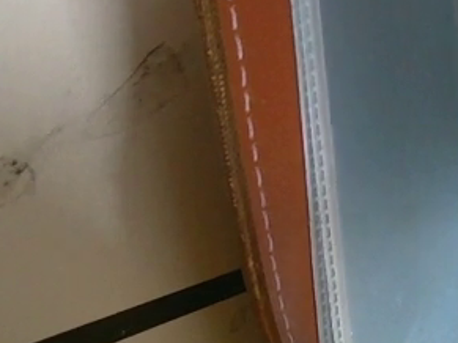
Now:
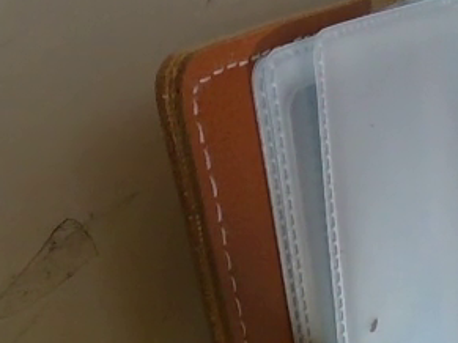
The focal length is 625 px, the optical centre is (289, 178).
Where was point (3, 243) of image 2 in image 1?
[99, 56]
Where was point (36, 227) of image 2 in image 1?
[132, 46]
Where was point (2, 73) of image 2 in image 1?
out of view
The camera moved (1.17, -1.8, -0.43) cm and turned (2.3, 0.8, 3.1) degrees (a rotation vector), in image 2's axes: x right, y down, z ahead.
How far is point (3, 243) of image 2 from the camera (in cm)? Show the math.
Match in image 1: (99, 56)
Lens distortion: small
With the camera's turn undone = (99, 56) rotated by (-2.3, -0.8, -3.1) degrees = (85, 92)
Shift in y = 92 − 243 = -151 px
Pixels from centre = 92 − 178 = -86 px
Depth = (focal length × move down − pixels from centre × move ahead) ÷ shift = (625 × (-1.8) − (-86) × (-0.43)) ÷ (-151) = (-1125 − 36.98) ÷ (-151) = -1161.98 ÷ (-151) = 7.7 cm
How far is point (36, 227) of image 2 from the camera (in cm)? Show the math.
Match in image 1: (132, 46)
Lens distortion: small
With the camera's turn undone = (132, 46) rotated by (-2.3, -0.8, -3.1) degrees = (118, 80)
Shift in y = 80 − 227 = -147 px
Pixels from centre = 80 − 178 = -98 px
Depth = (focal length × move down − pixels from centre × move ahead) ÷ shift = (625 × (-1.8) − (-98) × (-0.43)) ÷ (-147) = (-1125 − 42.14) ÷ (-147) = -1167.14 ÷ (-147) = 7.9 cm
